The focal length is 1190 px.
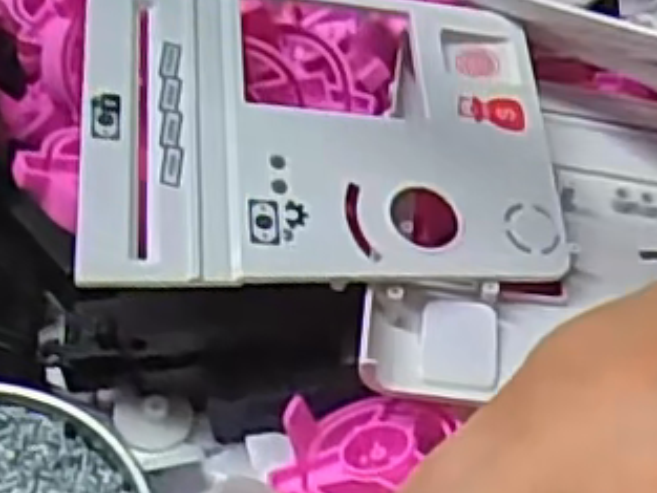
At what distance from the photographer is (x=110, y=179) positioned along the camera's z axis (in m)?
0.326

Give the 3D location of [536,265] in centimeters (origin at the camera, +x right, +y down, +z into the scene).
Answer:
(6.1, 0.6, 34.6)

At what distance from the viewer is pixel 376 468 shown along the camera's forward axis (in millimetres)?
319

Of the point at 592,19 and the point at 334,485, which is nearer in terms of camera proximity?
the point at 334,485

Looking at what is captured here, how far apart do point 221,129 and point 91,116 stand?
36 mm

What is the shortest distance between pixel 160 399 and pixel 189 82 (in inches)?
3.71

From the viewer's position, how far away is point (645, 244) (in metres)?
0.372

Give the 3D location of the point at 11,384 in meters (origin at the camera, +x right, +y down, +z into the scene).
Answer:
(-0.091, 0.040, 0.347)

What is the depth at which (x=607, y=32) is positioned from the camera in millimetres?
373

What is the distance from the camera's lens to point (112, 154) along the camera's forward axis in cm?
33.1

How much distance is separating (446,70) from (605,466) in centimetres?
22.3

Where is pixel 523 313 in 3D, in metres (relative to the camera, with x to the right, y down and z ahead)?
(0.057, 0.020, 0.345)

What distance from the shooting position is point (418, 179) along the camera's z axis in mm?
352

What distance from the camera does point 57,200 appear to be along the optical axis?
35.3 centimetres

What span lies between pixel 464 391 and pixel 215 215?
0.275ft

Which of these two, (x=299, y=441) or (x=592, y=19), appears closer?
(x=299, y=441)

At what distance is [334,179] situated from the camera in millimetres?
342

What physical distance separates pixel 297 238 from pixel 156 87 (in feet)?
0.207

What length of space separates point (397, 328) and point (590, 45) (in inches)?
4.95

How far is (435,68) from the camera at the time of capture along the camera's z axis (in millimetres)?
378
